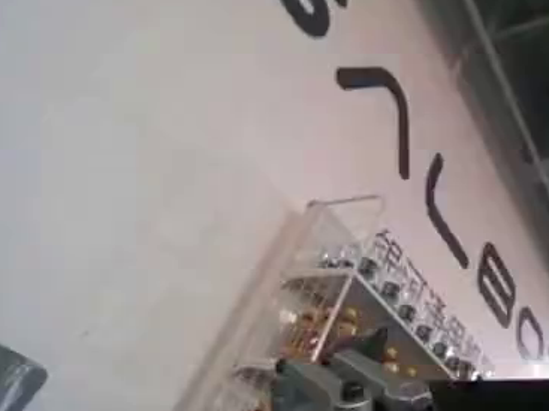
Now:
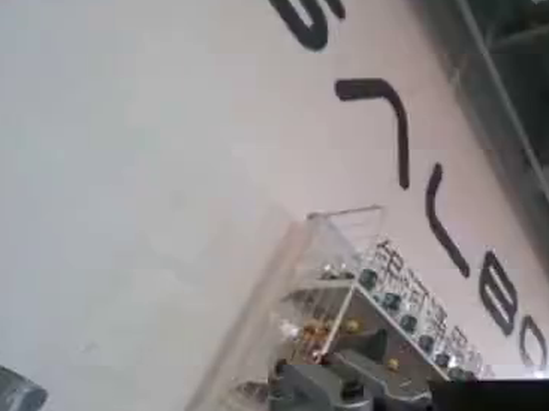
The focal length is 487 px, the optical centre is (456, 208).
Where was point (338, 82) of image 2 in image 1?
[339, 71]
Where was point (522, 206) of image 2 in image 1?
[522, 199]
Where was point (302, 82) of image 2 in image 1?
[304, 71]
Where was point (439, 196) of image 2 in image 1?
[438, 186]
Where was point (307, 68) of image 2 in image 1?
[308, 55]
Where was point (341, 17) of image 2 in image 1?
[343, 4]
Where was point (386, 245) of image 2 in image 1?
[385, 235]
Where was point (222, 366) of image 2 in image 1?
[220, 352]
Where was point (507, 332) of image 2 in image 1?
[505, 323]
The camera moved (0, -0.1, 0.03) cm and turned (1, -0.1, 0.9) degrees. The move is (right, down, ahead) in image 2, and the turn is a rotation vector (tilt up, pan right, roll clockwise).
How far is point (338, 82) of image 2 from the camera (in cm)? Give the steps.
In image 1: (339, 71)
Lens distortion: small
With the camera's turn undone = (339, 71) rotated by (-1, 0.1, -0.9) degrees = (338, 82)
Disparity in x = 338 − 338 = 0 px, too small to triangulate
Depth by eye ≈ 66.3 cm
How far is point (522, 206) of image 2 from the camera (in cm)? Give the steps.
In image 1: (522, 199)
Lens distortion: small
With the camera's turn undone = (522, 199) rotated by (-1, 0.1, -0.9) degrees = (523, 206)
Disparity in x = 523 − 522 = 1 px, too small to triangulate
Depth by eye ≈ 129.4 cm
